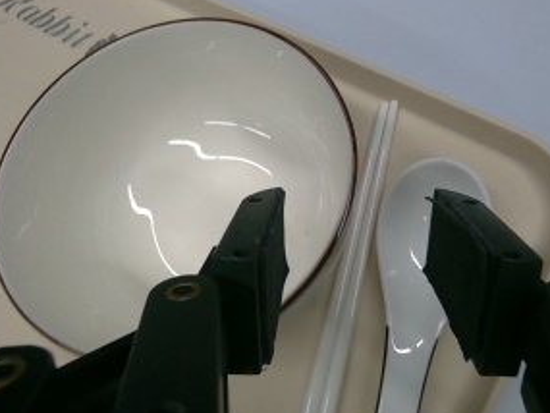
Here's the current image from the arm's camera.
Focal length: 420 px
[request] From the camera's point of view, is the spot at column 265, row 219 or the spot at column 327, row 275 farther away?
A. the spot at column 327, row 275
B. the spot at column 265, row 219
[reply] A
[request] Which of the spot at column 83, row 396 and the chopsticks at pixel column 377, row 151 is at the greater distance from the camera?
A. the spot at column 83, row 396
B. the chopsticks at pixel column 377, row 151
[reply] B
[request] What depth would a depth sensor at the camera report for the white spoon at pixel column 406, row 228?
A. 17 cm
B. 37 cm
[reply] A
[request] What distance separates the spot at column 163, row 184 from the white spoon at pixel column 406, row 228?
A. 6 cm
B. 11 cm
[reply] B
